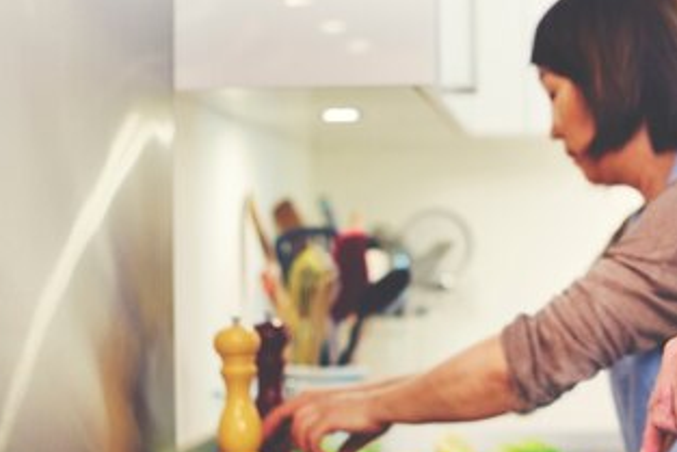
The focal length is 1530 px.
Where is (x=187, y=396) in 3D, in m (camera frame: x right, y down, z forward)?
(-0.23, 0.26, 2.38)

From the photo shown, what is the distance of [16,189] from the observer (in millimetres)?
1362

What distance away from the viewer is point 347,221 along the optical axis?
12.5 ft

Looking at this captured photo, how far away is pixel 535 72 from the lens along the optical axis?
314cm

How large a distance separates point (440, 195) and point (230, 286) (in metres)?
1.14

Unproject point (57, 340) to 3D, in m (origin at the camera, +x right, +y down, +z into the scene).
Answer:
(-0.26, 0.11, 1.46)

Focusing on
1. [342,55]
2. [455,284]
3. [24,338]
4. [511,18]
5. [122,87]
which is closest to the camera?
[24,338]

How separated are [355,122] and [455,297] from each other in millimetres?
883

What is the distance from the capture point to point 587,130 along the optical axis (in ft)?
6.66

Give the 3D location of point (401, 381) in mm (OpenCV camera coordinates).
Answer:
(82, 203, 1994)

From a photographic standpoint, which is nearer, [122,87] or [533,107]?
[122,87]

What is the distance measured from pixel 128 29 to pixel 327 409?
0.55 m

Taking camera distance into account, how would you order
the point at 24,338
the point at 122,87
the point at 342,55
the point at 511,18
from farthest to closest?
the point at 511,18, the point at 342,55, the point at 122,87, the point at 24,338

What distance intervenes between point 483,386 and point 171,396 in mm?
407

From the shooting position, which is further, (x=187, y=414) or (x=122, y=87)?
(x=187, y=414)

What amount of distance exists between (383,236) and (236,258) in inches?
37.7

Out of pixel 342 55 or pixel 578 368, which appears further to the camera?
pixel 342 55

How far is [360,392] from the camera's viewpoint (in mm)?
1997

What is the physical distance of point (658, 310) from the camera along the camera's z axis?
6.03 feet

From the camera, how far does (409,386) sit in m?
1.93

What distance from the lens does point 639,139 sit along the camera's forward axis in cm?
201

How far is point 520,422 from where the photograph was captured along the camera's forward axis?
355 centimetres

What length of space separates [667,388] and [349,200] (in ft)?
8.63
